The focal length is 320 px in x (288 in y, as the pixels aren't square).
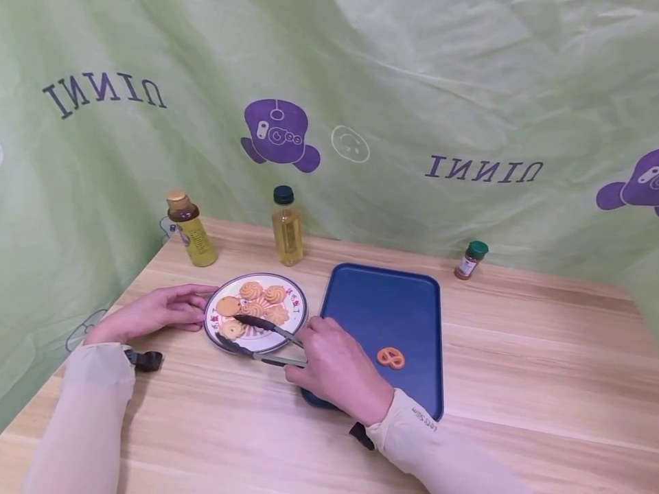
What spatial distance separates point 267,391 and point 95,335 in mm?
256

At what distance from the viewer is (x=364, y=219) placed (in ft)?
2.156

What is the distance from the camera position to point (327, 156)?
54.4 centimetres

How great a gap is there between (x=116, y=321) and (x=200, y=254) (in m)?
0.201

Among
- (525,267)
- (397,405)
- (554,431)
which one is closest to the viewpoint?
(397,405)

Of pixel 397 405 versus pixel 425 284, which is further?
pixel 425 284

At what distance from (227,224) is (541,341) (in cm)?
70.7

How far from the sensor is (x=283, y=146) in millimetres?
537

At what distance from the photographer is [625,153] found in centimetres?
45.9

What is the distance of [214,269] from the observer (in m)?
0.689

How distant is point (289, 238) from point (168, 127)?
30.1cm

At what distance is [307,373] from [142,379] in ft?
0.924

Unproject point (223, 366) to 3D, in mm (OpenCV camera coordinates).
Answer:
(-171, 215, 531)

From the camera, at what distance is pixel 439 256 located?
0.711 meters

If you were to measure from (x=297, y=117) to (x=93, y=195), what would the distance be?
36.8 centimetres

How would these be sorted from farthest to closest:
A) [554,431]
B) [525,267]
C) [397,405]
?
[525,267] > [554,431] > [397,405]

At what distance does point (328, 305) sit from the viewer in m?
0.602

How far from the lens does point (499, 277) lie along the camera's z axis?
658 millimetres

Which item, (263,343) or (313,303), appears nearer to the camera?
(263,343)

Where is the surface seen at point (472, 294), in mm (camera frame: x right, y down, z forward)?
(289, 108, 629)

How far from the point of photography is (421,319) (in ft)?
1.913

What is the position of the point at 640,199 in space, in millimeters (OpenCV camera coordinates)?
(523, -88, 502)

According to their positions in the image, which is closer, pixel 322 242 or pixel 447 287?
pixel 447 287
